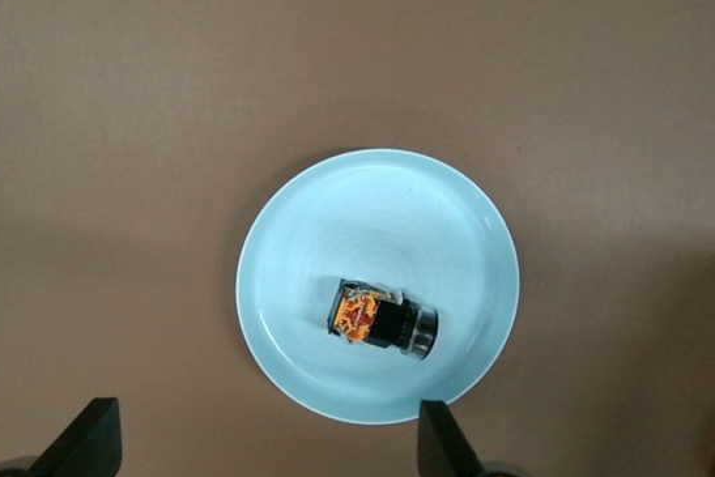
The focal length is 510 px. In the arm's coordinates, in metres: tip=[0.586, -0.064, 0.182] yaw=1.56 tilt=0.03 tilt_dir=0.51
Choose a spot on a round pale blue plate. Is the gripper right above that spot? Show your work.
Round pale blue plate: at (388, 217)
Going straight down, the gripper lands at: (281, 296)
Gap right in the picture ≈ 0.073 m
Gap up in the picture ≈ 0.053 m
Picture right, in the arm's axes = (cos(yaw), sin(yaw)) = (cos(1.56), sin(1.56)) = (0.011, 1.000)
Picture up, in the arm's axes = (-sin(yaw), cos(yaw)) = (-1.000, 0.011)
Move = gap right × picture right + gap up × picture up = 0.073 × (0.011, 1.000) + 0.053 × (-1.000, 0.011) = (-0.052, 0.074) m
New position = tip + move = (0.586, -0.064) + (-0.052, 0.074) = (0.534, 0.010) m
Distance to move = √((-0.052)² + 0.074²) = 0.090 m
Lined up (within 0.02 m)? 0.090 ≥ 0.02, so no
